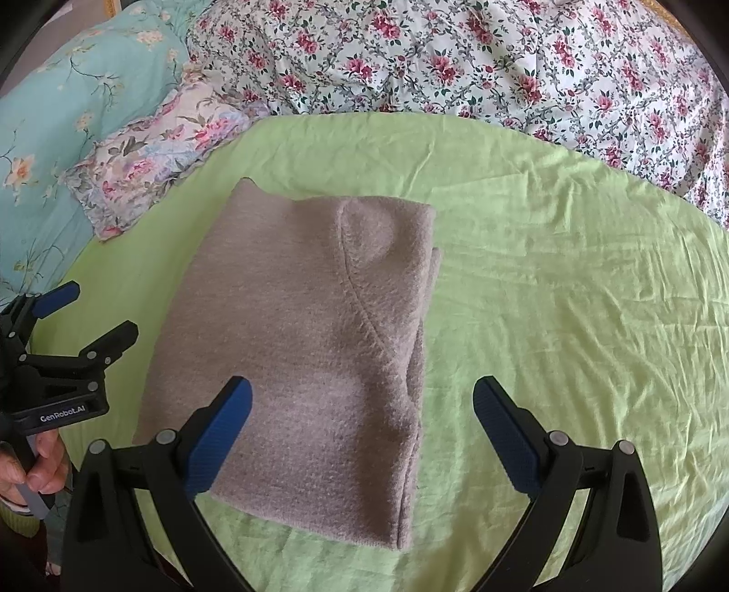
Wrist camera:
Say the depth of the spot at [457, 439].
176 millimeters
Can you estimate how far the spot at [392, 410] is from the spot at [401, 512]?
60 millimeters
Which has the larger depth value, the spot at [391, 350] or the spot at [401, 512]?
the spot at [391, 350]
How far into the scene is the spot at [172, 262], counting from the camera?
326 millimeters
For this photo, is the spot at [468, 298] or the spot at [323, 370] closer to the camera?
the spot at [323, 370]
Give the depth of the spot at [392, 410] relative to the camera.
146 millimeters
Distance of the spot at [468, 298] relative to the spot at [457, 439]?
124 millimeters
Find the real distance, not the image one, between the spot at [323, 370] and the spot at [172, 262].
306 millimeters
